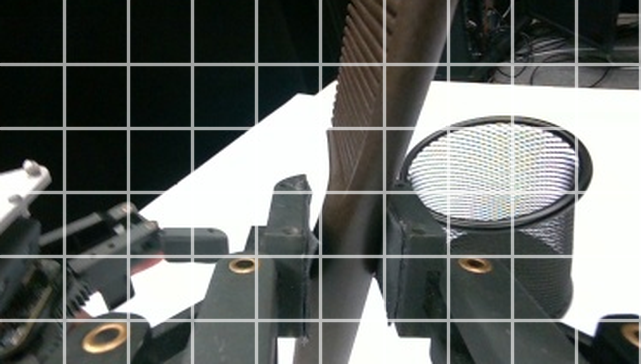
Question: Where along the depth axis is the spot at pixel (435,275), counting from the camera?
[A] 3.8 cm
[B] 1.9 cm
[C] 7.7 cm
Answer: [C] 7.7 cm

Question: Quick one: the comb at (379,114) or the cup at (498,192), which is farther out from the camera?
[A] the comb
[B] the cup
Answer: [B] the cup

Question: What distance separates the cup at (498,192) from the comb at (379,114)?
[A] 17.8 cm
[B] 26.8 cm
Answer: [A] 17.8 cm

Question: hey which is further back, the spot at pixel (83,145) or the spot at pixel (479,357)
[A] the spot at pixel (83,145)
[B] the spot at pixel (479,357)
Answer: [A] the spot at pixel (83,145)

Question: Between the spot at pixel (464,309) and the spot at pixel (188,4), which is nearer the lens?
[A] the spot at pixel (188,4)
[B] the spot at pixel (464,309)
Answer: [B] the spot at pixel (464,309)

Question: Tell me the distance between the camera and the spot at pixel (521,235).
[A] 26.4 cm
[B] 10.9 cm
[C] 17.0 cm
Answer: [C] 17.0 cm

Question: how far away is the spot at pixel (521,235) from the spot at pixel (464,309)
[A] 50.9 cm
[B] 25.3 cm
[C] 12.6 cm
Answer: [C] 12.6 cm

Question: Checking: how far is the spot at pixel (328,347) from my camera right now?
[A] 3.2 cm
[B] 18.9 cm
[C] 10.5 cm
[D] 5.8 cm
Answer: [C] 10.5 cm

